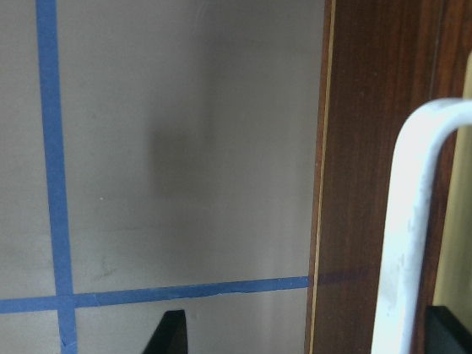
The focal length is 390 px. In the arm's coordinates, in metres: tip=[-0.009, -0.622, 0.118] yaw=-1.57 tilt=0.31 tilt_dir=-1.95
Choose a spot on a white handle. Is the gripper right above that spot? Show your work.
White handle: at (426, 128)
Where the gripper would land: (240, 221)
Error right in the picture ≈ 0.026 m
Error up in the picture ≈ 0.079 m
Picture right, in the arm's axes = (cos(yaw), sin(yaw)) = (cos(-1.57), sin(-1.57)) = (0.001, -1.000)
Picture up, in the arm's axes = (-sin(yaw), cos(yaw)) = (1.000, 0.001)
Move = error right × picture right + error up × picture up = 0.026 × (0.001, -1.000) + 0.079 × (1.000, 0.001) = (0.079, -0.026) m
Goal = tip + move = (-0.009, -0.622) + (0.079, -0.026) = (0.070, -0.648) m
Length of the move = √(0.079² + (-0.026)²) = 0.083 m
Lined up (within 0.02 m)? 0.083 ≥ 0.02, so no
